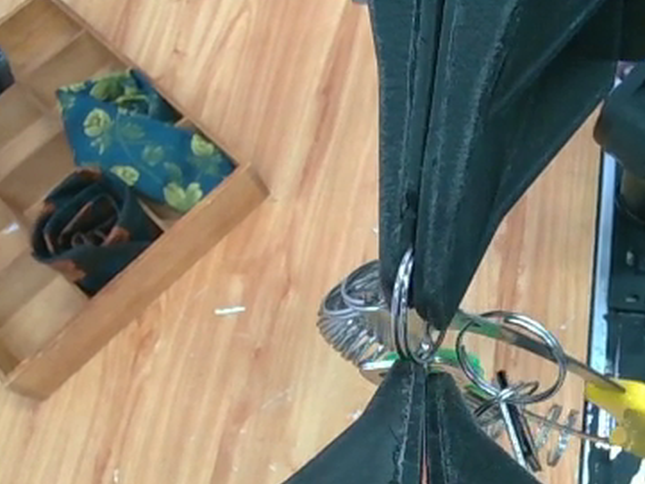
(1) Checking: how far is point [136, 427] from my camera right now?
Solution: Roughly 22.7 inches from the viewpoint.
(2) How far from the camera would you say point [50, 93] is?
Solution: It's 29.0 inches away.
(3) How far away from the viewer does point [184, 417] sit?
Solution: Roughly 22.4 inches from the viewpoint.
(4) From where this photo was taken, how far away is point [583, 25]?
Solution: Roughly 5.8 inches.
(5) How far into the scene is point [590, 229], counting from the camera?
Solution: About 21.6 inches.
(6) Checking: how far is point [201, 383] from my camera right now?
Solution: That's 22.8 inches.
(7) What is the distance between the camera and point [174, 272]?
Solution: Maybe 24.6 inches.
